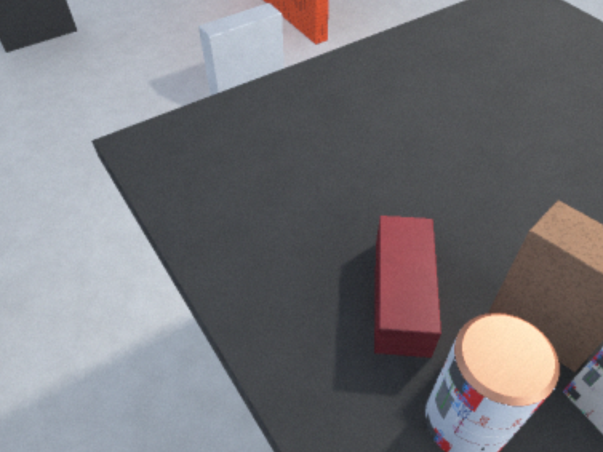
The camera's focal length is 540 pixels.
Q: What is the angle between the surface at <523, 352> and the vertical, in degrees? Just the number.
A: 90
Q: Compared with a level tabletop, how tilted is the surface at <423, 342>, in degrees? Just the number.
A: 90
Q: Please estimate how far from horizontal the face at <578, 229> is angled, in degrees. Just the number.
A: 0
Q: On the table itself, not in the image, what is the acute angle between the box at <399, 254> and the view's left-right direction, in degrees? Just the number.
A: 85
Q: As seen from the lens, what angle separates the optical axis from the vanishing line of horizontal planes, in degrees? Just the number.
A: 50
